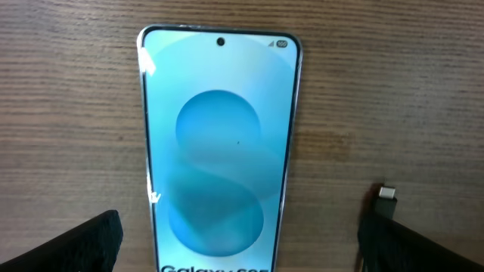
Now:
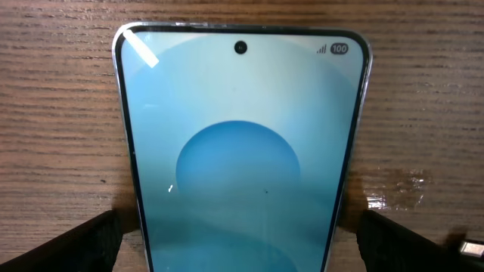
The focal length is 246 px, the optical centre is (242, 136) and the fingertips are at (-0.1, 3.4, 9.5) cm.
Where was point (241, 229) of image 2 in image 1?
[220, 172]
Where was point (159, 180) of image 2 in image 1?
[163, 132]
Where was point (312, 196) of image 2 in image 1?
[270, 146]
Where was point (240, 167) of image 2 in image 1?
[220, 123]
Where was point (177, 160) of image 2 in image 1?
[177, 117]
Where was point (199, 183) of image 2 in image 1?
[191, 135]
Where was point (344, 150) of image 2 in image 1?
[290, 113]
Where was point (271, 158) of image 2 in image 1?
[241, 117]
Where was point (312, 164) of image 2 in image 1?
[269, 122]
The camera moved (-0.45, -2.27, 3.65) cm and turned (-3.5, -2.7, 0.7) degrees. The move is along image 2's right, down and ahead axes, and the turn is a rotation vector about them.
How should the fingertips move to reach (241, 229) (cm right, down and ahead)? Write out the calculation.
Match in image 1: (220, 172)
Lens distortion: small
Without the rotation = (220, 172) rotated by (3.5, 2.7, -0.7) degrees = (232, 157)
Disparity in y = 157 - 229 = -72 px
Pixels from centre = 157 - 136 = 21 px
Depth = (focal length * move down - pixels from centre * move ahead) / disparity = (246 * (-2.27) - 21 * 3.65) / (-72) = (-558.42 - 76.65) / (-72) = -635.07 / (-72) = 8.8 cm
Right of the camera = (x - centre x) * depth / focal length = (241 - 242) * 8.8 / 246 = 0.0 cm
Down from the camera = (y - centre y) * depth / focal length = (229 - 136) * 8.8 / 246 = 3.3 cm
Offset = (right, down, depth) - fingertips = (0.0, 3.3, 8.8) - (-0.1, 3.4, 9.5) = (0.1, -0.1, -0.7) cm
Between the fingers? yes
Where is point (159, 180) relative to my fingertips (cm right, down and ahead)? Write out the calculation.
Match in image 1: (163, 132)
Lens distortion: small
Without the rotation = (163, 132) rotated by (3.5, 2.7, -0.7) degrees = (175, 118)
Disparity in y = 118 - 180 = -62 px
Pixels from centre = 118 - 136 = -18 px
Depth = (focal length * move down - pixels from centre * move ahead) / disparity = (246 * (-2.27) - (-18) * 3.65) / (-62) = (-558.42 - (-65.7)) / (-62) = -492.72 / (-62) = 7.9 cm
Right of the camera = (x - centre x) * depth / focal length = (159 - 242) * 7.9 / 246 = -2.7 cm
Down from the camera = (y - centre y) * depth / focal length = (180 - 136) * 7.9 / 246 = 1.4 cm
Offset = (right, down, depth) - fingertips = (-2.7, 1.4, 7.9) - (-0.1, 3.4, 9.5) = (-2.6, -2.0, -1.6) cm
Between the fingers? no
